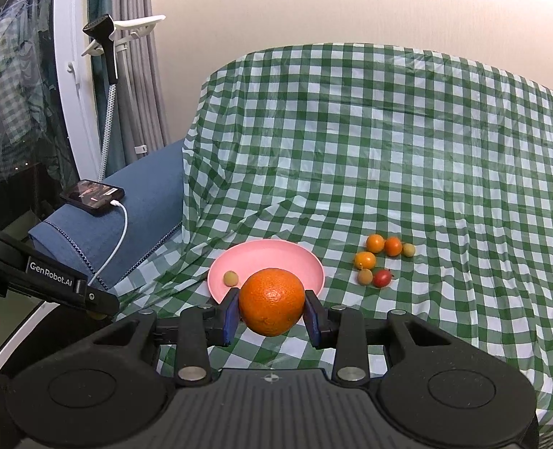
1. Need to know how much deeper the spot at [52, 160] is than the spot at [241, 233].
81.8 cm
2. The spot at [285, 356] vs the spot at [210, 99], which is nearer the lens?
The spot at [285, 356]
3. Is the spot at [332, 339] more in the foreground than the spot at [129, 299]? (Y/N)
Y
4. Say the depth of the spot at [403, 114].
64.5 cm
5. Please compute the straight-line distance between the spot at [210, 99] and the spot at [332, 339].
78.5 cm
